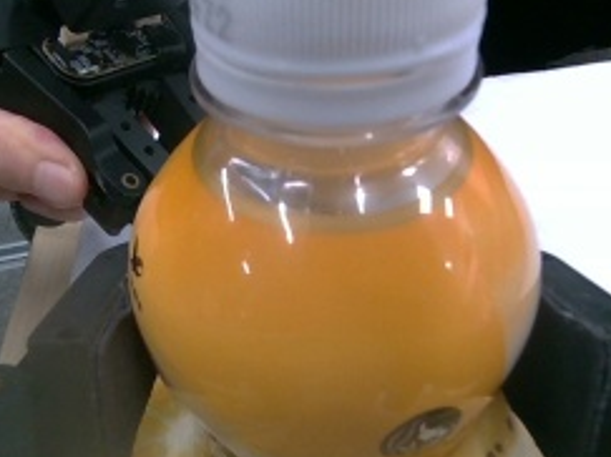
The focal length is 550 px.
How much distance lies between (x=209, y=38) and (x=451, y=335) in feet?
0.121

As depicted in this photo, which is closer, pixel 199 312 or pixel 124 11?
pixel 199 312

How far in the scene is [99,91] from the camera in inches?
6.46

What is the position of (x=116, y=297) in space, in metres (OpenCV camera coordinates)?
(-0.028, 0.010, 0.080)

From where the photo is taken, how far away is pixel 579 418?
75 millimetres

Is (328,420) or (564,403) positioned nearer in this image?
(328,420)

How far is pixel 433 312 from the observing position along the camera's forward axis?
0.054 meters

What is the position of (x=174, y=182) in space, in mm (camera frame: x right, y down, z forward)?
(-15, -5, 60)

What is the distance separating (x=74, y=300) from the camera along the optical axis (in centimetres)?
7.8

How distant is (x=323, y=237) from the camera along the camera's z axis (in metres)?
0.052

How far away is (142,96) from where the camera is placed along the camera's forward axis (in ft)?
0.591

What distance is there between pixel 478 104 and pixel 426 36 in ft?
1.005

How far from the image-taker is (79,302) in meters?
0.078

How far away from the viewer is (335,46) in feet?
0.147

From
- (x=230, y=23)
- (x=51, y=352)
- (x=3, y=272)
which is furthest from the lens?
(x=3, y=272)

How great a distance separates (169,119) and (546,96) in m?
0.242

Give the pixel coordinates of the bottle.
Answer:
(330, 269)

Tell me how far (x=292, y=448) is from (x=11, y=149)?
0.431 ft
